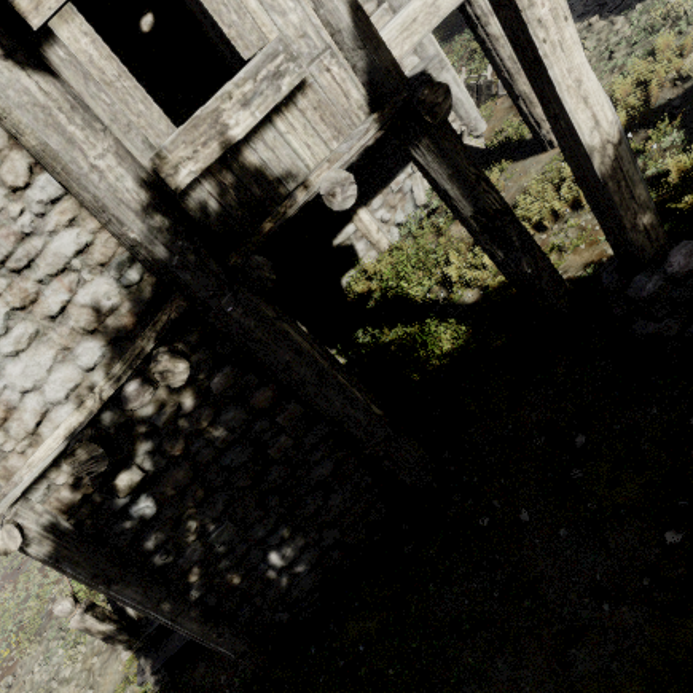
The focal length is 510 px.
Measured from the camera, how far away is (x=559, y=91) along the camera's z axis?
3.49 m

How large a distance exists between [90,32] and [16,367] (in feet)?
8.19

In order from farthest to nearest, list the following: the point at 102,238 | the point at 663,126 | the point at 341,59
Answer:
the point at 663,126 → the point at 341,59 → the point at 102,238

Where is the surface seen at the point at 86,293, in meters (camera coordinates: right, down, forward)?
(-2.04, -0.40, 3.96)

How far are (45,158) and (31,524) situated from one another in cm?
293

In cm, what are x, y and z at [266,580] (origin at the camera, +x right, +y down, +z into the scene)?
(-85, 248, 517)

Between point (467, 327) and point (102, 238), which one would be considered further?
point (467, 327)

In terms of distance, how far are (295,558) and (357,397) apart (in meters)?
1.89

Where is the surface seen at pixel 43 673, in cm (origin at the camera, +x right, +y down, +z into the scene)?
(-590, 638, 929)

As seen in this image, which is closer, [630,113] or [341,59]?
[341,59]

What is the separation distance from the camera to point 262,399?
4533mm

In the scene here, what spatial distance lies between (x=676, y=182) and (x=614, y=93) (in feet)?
6.64

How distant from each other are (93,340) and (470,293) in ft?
15.9

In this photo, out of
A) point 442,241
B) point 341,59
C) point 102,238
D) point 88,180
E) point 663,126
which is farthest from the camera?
point 442,241

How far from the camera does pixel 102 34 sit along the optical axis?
745cm

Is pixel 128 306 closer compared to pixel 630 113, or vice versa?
pixel 128 306

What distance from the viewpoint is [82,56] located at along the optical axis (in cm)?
364

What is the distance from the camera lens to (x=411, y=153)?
4634 millimetres

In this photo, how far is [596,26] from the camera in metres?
8.86

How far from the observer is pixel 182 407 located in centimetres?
440

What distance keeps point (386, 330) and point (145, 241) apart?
4.52 meters

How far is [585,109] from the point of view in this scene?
358cm

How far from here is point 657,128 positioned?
648 cm
